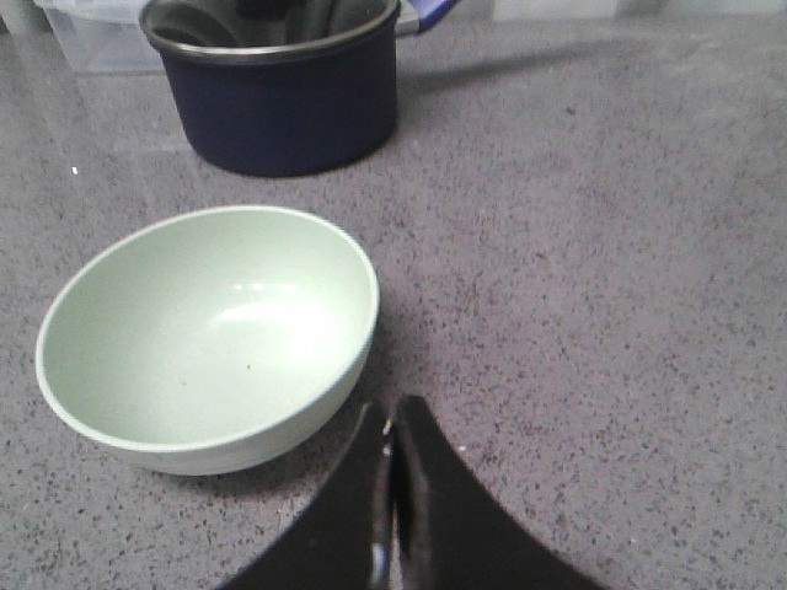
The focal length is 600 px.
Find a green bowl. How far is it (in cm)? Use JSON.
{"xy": [209, 333], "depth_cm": 30.9}
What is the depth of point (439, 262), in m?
0.344
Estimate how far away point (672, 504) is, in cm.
23.6
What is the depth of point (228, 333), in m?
0.311
